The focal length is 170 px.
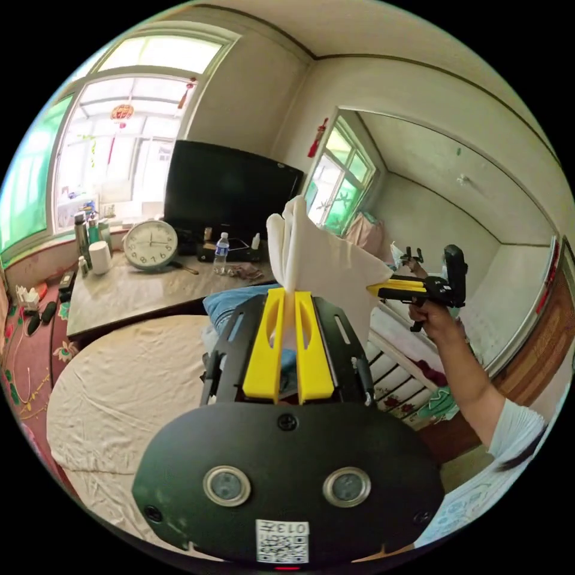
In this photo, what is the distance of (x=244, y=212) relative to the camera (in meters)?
1.12

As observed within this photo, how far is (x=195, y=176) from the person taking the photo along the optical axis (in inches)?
31.76

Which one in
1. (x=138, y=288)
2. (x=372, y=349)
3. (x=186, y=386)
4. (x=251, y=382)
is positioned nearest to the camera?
(x=251, y=382)

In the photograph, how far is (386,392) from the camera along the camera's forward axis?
0.78 meters

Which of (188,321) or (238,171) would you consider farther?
(238,171)

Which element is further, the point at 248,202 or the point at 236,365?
the point at 248,202

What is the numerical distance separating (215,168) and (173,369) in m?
1.10

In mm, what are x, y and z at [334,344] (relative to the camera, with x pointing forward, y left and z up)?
(82, -23, -26)

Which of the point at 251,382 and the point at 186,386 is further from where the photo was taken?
the point at 186,386

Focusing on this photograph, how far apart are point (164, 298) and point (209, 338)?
0.39 meters

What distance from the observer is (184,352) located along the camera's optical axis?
1.639 ft

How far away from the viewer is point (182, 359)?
47.5 centimetres

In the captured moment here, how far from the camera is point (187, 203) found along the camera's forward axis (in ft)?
2.92

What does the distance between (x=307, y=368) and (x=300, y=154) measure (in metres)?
1.53

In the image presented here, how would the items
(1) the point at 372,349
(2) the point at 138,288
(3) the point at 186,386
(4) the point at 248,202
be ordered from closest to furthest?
1. (3) the point at 186,386
2. (2) the point at 138,288
3. (1) the point at 372,349
4. (4) the point at 248,202

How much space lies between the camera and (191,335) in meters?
0.57

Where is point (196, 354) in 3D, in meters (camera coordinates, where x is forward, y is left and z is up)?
(0.511, 0.325, -0.215)

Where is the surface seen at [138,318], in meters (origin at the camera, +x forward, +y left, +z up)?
(0.509, 0.605, -0.104)

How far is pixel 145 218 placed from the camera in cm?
92.5

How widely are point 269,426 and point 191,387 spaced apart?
527 mm

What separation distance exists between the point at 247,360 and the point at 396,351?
895mm

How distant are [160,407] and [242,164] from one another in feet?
4.24

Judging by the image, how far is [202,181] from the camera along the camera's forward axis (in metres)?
0.85
